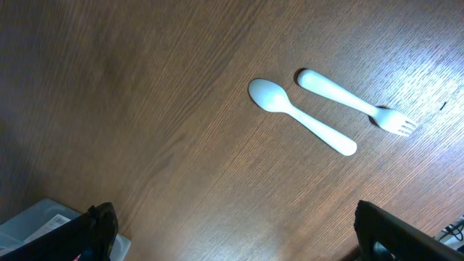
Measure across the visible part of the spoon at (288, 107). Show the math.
True size: about 15.7 cm
Endpoints: (249, 85), (356, 146)
Size in the image = sqrt((356 - 249)^2 + (146 - 85)^2) = 123 px
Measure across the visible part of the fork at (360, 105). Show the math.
True size: about 15.8 cm
Endpoints: (298, 76), (413, 131)
Size in the image = sqrt((413 - 298)^2 + (131 - 76)^2) = 127 px
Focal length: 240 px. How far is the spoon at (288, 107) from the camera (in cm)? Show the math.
Distance from the camera = focal length * true size / size in the image = 240 * 15.7 / 123 = 30.6 cm
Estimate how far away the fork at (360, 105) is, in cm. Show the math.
Distance from the camera = focal length * true size / size in the image = 240 * 15.8 / 127 = 29.9 cm
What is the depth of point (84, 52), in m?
0.299
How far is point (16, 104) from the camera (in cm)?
33.6
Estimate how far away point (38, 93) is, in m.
0.326
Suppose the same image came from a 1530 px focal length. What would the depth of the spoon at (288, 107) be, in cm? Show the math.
Distance from the camera = focal length * true size / size in the image = 1530 * 15.7 / 123 = 195.3 cm
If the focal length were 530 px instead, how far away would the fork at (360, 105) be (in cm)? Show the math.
Distance from the camera = focal length * true size / size in the image = 530 * 15.8 / 127 = 65.9 cm
